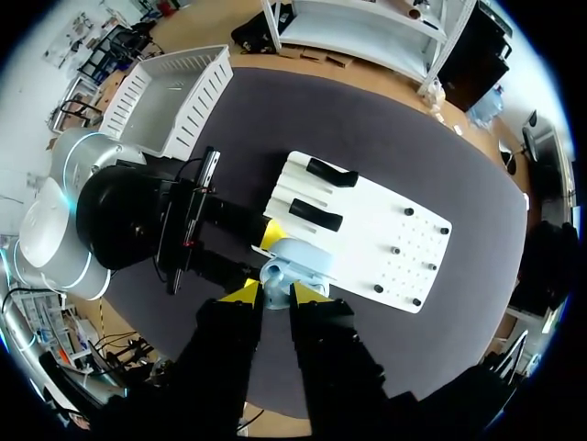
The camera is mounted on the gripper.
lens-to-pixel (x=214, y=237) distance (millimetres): 298
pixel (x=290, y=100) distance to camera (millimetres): 299
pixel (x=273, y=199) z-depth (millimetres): 280
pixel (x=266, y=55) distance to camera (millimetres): 1161
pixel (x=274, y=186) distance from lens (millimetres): 290
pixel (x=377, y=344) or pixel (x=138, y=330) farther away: pixel (x=138, y=330)
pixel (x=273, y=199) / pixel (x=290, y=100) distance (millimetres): 181
